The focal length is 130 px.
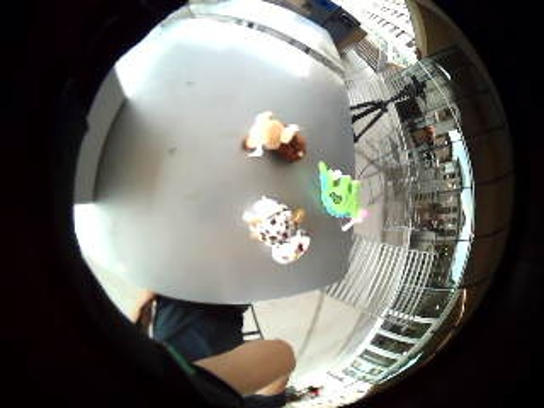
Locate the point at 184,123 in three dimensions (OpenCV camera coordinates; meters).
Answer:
(-0.213, -0.171, 0.230)

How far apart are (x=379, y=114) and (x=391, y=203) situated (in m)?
1.264

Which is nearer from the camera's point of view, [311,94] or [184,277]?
[184,277]

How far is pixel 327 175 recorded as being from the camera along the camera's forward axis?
0.375m

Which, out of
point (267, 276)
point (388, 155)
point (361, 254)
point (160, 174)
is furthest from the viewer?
point (388, 155)

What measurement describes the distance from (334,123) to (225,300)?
68.9cm

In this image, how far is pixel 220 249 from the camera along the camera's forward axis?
26.4 centimetres

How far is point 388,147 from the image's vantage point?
1268 millimetres

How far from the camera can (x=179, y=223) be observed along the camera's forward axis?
22.8 cm

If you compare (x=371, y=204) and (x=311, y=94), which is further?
(x=371, y=204)

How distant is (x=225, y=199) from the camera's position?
0.274 metres

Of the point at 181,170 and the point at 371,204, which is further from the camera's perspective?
the point at 371,204

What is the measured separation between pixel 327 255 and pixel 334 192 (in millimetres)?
216

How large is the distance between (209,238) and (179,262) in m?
0.096

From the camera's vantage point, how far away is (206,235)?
253mm

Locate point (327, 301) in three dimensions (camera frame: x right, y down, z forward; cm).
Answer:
(53.4, 110.2, 103.3)

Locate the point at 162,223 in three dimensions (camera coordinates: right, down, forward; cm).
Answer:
(-24.2, 5.8, 21.1)

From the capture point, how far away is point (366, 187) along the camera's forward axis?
4.592ft

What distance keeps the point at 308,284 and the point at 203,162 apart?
0.466 metres

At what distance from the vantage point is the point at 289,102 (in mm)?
354

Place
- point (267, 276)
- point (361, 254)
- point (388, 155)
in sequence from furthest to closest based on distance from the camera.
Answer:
point (388, 155) → point (361, 254) → point (267, 276)

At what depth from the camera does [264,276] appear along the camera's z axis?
30.4 centimetres

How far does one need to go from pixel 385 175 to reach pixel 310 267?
175.5cm
